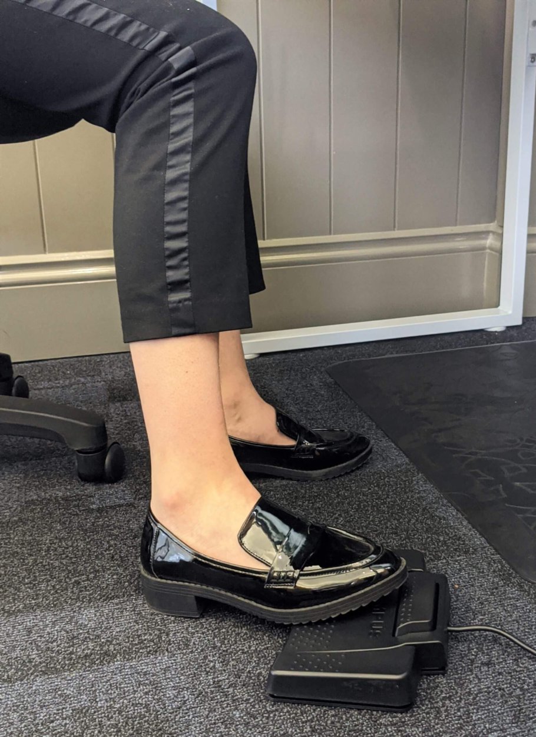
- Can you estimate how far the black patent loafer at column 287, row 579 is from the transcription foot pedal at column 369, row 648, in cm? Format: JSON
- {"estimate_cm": 10.5}
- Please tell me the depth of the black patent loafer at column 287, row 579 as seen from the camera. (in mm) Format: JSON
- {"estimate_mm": 1055}
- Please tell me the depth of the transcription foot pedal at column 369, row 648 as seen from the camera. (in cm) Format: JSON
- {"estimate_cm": 100.8}
